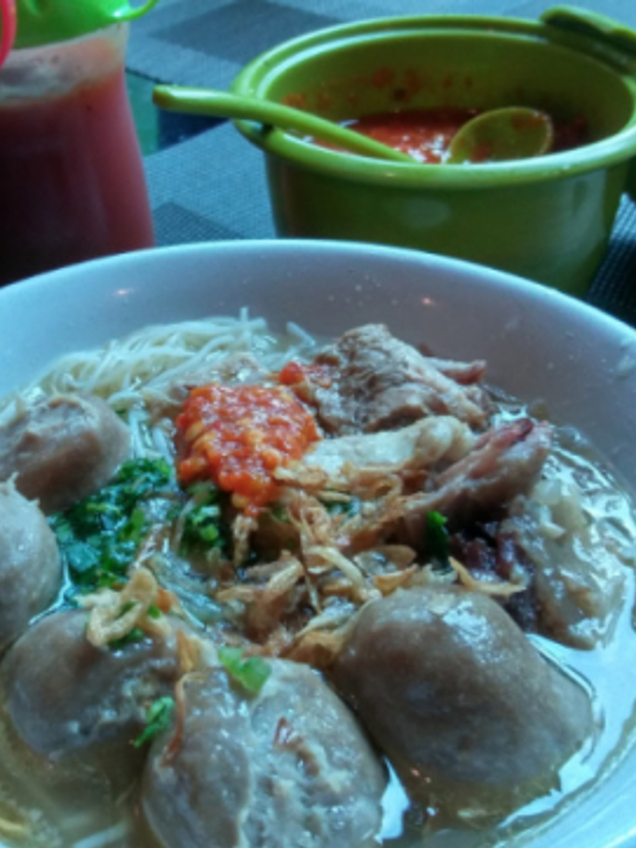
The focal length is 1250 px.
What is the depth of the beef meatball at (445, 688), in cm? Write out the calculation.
Edges: (366, 605), (548, 790)
Physical span across the line of sight ≈ 4.0 cm
Span in pixels = √((548 - 366)² + (790 - 605)²) = 260 px
Distance = focal length · physical span / span in pixels = 1250 · 4.0 / 260 = 19.2 cm
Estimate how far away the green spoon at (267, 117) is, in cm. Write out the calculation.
Edges: (153, 99), (414, 159)
Physical span across the line of sight ≈ 7.0 cm
Span in pixels = √((414 - 153)² + (159 - 99)²) = 268 px
Distance = focal length · physical span / span in pixels = 1250 · 7.0 / 268 = 32.6 cm
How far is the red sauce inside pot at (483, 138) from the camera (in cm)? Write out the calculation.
Edges: (352, 130), (584, 123)
Physical span across the line of sight ≈ 7.3 cm
Span in pixels = √((584 - 352)² + (130 - 123)²) = 232 px
Distance = focal length · physical span / span in pixels = 1250 · 7.3 / 232 = 39.3 cm
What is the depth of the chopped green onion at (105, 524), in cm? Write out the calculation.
Edges: (61, 557), (173, 472)
Physical span across the line of sight ≈ 2.8 cm
Span in pixels = √((173 - 61)² + (557 - 472)²) = 141 px
Distance = focal length · physical span / span in pixels = 1250 · 2.8 / 141 = 24.8 cm
